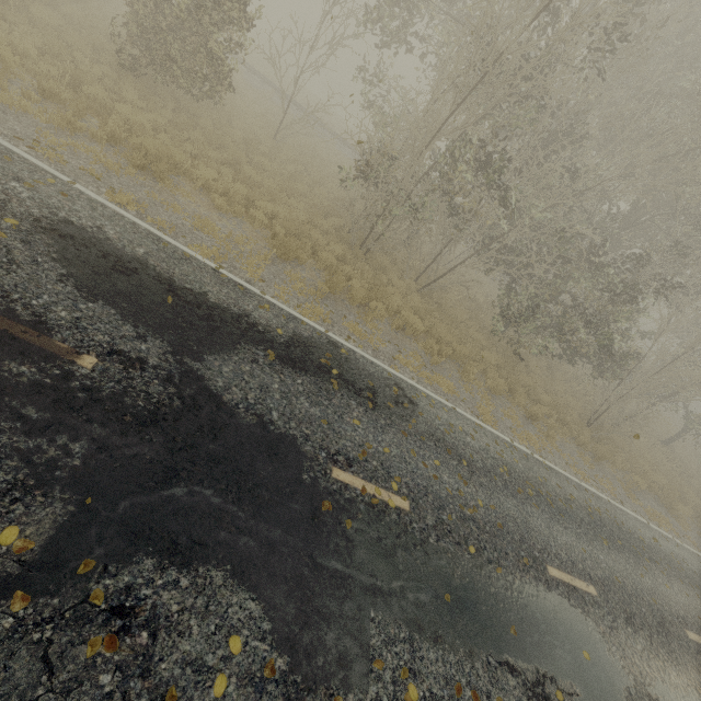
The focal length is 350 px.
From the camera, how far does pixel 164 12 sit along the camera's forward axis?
11016 millimetres

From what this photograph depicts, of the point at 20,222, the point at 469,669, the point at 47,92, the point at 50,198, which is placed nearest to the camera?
the point at 469,669

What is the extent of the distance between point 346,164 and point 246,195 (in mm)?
15161

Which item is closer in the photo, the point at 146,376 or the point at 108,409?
the point at 108,409

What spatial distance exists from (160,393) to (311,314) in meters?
4.44

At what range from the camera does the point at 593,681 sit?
5586 mm

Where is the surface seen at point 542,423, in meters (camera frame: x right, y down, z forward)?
(7.16, 2.71, 13.05)

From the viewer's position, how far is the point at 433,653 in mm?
4379

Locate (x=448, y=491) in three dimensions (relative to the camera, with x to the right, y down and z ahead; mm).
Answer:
(1854, 2662, 6629)

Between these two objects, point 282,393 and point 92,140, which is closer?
point 282,393

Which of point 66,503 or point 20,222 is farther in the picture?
point 20,222

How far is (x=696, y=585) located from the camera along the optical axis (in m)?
10.5

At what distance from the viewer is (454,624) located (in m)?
4.80

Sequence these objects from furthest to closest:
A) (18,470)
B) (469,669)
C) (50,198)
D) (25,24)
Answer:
(25,24)
(50,198)
(469,669)
(18,470)

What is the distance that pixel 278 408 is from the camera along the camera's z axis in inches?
219

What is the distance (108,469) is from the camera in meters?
3.65

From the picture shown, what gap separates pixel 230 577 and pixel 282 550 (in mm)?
651

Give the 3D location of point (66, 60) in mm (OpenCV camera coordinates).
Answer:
(-8325, -8485, 10266)

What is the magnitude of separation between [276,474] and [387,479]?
80.9 inches

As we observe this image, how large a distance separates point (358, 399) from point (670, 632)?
29.2ft

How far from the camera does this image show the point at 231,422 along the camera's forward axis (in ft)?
16.0

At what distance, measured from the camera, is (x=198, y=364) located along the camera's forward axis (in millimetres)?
5234

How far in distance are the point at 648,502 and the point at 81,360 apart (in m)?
19.1
